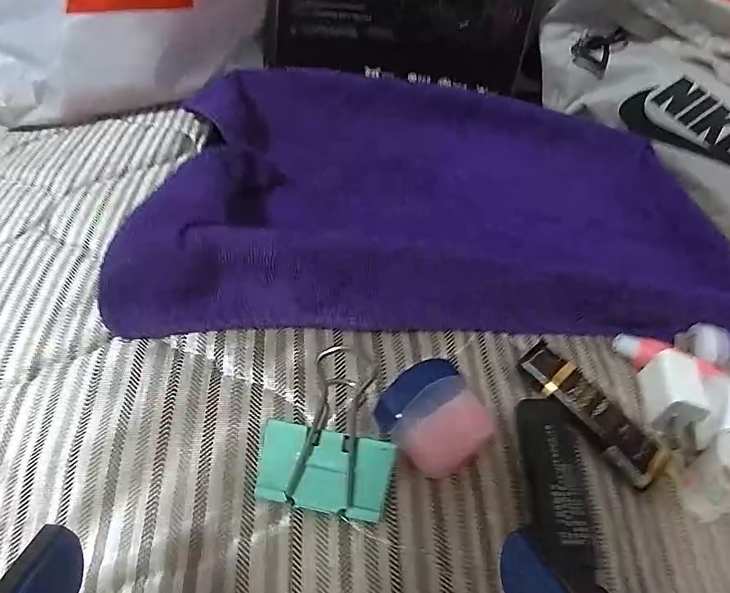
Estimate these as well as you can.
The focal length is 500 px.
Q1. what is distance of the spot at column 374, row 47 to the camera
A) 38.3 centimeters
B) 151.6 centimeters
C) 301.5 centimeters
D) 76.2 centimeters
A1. A

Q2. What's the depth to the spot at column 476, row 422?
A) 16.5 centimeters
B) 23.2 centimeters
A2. A

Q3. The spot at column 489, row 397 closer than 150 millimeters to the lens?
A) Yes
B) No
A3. B

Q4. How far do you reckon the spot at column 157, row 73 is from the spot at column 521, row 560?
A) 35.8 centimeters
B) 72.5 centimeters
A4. A

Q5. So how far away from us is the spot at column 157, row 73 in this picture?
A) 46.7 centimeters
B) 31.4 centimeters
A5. B

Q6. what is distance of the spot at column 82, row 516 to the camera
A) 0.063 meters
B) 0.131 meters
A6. B

